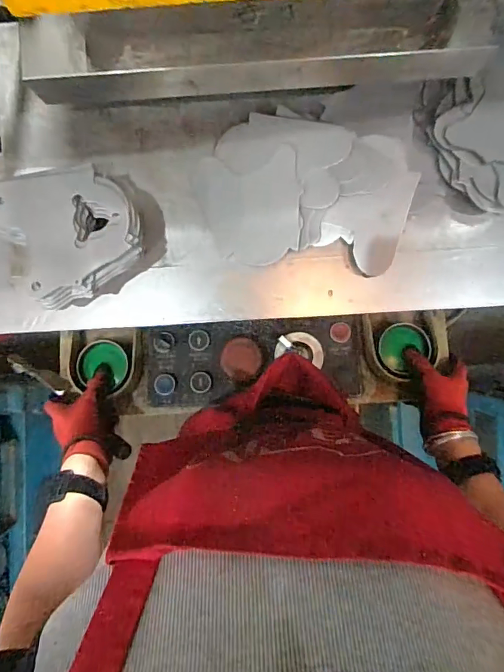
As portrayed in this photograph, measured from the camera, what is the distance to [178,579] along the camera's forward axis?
0.222m

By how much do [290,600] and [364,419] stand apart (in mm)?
1132

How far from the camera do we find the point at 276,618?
0.691ft

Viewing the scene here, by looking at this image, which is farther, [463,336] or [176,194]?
[463,336]

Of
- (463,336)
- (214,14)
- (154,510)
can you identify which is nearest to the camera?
(154,510)

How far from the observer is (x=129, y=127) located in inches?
21.92

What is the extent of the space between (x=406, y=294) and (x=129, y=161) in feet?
1.233

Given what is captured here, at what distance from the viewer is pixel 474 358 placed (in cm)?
139.2

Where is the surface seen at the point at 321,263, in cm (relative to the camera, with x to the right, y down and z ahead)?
(8.5, -8.9, 55.0)

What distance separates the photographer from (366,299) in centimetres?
55.7

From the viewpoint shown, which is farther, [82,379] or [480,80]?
[82,379]

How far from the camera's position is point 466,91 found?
507mm

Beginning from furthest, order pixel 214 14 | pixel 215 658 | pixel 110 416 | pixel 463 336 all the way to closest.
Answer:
pixel 463 336
pixel 110 416
pixel 214 14
pixel 215 658

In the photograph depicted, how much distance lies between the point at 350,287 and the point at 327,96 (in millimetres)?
232

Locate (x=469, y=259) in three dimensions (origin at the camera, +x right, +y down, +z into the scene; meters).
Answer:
(0.272, -0.096, 0.564)

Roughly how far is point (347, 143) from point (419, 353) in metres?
0.284

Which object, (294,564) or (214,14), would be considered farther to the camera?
(214,14)

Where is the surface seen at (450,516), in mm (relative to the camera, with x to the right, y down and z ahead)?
(109, 100, 248)

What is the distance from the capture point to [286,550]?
22.9 cm

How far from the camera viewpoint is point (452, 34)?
412mm

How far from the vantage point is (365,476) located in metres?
0.267

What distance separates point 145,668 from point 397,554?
127mm

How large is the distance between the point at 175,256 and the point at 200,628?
43.0cm
